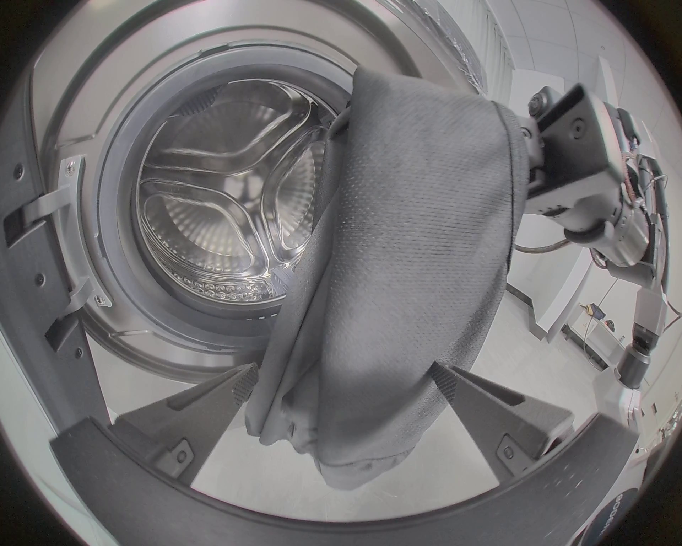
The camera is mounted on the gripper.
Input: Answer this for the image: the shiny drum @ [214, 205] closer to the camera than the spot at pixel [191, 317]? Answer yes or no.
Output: No
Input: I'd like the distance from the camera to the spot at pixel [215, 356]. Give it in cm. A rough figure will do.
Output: Approximately 19 centimeters
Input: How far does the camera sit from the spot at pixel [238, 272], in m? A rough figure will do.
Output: Approximately 0.47 meters
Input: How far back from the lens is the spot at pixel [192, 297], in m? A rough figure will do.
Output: Approximately 0.20 meters
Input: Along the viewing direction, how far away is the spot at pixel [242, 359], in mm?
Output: Approximately 213 millimeters
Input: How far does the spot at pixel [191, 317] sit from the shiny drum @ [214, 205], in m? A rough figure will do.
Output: Approximately 0.28 meters
